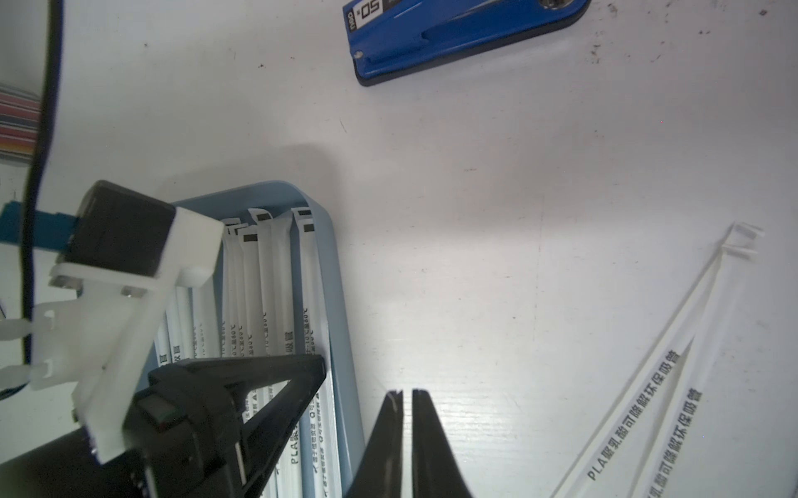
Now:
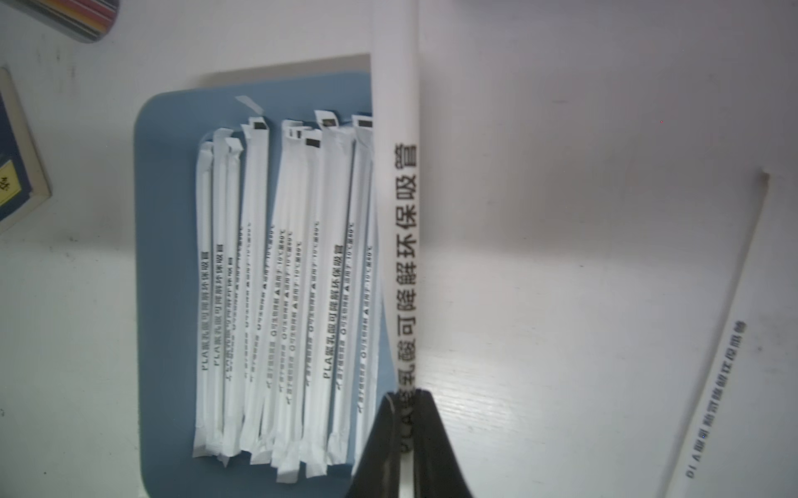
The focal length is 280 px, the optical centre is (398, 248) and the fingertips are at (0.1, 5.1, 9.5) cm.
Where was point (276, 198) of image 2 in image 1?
[223, 294]
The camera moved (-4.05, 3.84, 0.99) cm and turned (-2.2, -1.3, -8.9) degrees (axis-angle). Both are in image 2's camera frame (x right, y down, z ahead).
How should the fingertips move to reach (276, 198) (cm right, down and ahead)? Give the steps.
In image 1: (223, 294)
Lens distortion: small, but non-square pixels can throw off triangulation
Estimated depth ≈ 20.4 cm
Right of the camera ≈ -8.9 cm
Down from the camera ≈ -3.4 cm
From the fingertips = (right, down, depth) - fingertips = (-8.9, -3.4, 20.4) - (0.1, 5.1, 9.5) = (-9.0, -8.5, 10.9) cm
Would closing now pinch that exact spot? no
